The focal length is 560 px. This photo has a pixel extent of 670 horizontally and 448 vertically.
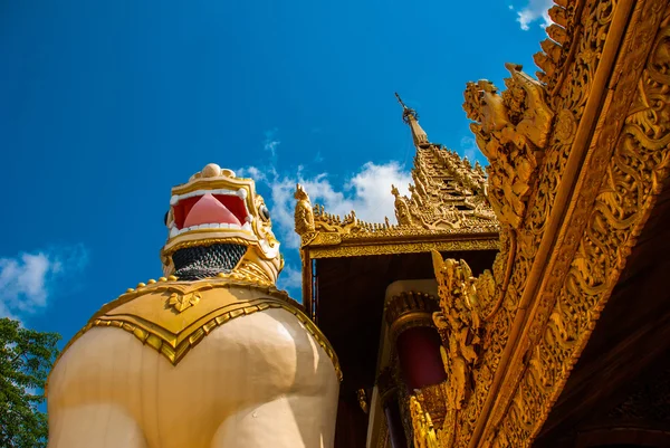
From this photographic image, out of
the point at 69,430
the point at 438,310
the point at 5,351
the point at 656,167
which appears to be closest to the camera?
the point at 656,167

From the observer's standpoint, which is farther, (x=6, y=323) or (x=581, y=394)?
(x=6, y=323)

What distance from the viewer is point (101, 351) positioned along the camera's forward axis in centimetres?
327

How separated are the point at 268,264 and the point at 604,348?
3.12 metres

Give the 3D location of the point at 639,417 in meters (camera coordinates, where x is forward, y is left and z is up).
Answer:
(2.73, -1.50, -0.95)

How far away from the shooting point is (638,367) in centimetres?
250

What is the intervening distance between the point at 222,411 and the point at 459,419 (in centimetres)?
133

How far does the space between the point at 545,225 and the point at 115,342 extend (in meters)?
2.51

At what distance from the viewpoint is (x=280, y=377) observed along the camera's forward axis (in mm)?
3340

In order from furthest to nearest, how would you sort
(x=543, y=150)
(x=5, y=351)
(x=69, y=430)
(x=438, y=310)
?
(x=5, y=351) > (x=438, y=310) > (x=69, y=430) > (x=543, y=150)

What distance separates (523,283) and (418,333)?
2.93 meters

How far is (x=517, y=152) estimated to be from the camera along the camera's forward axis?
7.72 feet

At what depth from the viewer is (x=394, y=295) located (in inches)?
215

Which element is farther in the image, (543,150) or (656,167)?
(543,150)

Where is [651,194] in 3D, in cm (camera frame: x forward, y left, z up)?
(165, -94, 9)

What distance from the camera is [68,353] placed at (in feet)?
11.3

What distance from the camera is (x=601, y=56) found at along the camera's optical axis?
1.76m

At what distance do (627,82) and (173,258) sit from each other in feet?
12.2

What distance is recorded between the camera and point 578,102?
75.1 inches

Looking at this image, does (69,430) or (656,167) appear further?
(69,430)

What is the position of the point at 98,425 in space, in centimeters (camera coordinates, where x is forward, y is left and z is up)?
(306, 130, -111)

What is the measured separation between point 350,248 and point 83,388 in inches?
99.2

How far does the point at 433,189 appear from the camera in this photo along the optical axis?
250 inches
